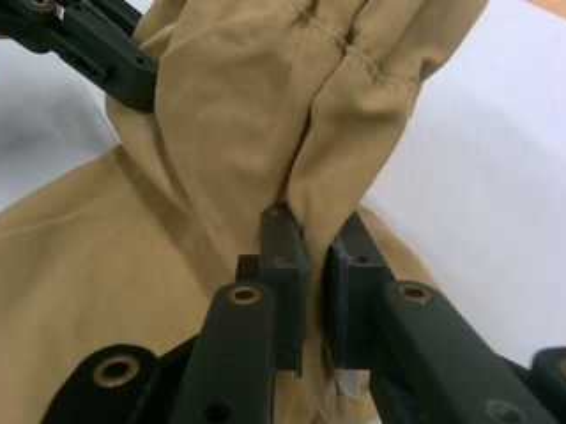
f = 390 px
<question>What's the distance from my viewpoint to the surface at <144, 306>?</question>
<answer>That's 168 mm.</answer>
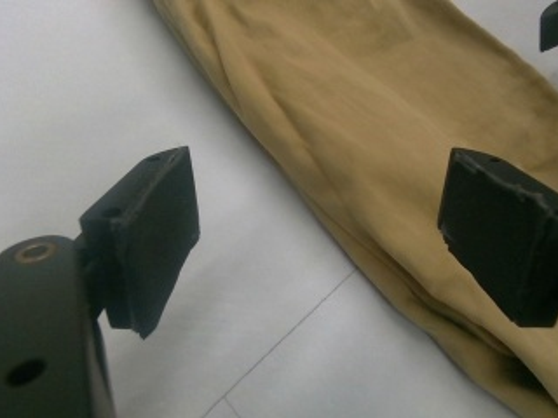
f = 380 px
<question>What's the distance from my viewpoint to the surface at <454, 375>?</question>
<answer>That's 148 mm.</answer>
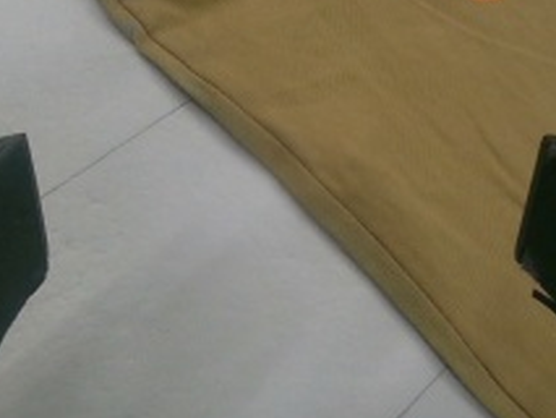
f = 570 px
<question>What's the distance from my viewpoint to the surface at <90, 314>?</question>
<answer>That's 127 mm.</answer>
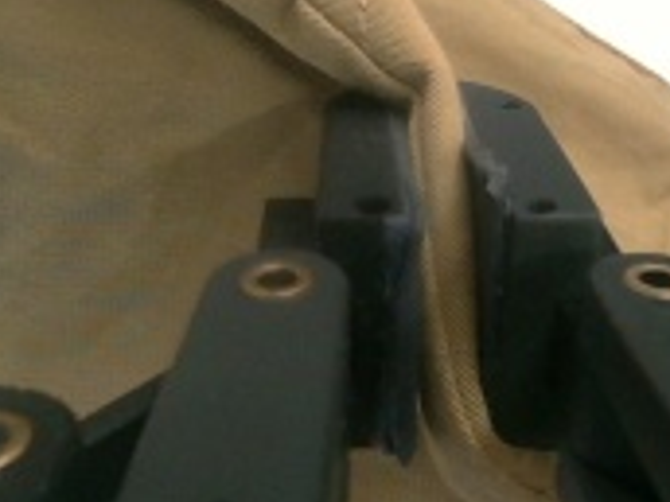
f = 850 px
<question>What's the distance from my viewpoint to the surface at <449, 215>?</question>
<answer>That's 102 mm.</answer>
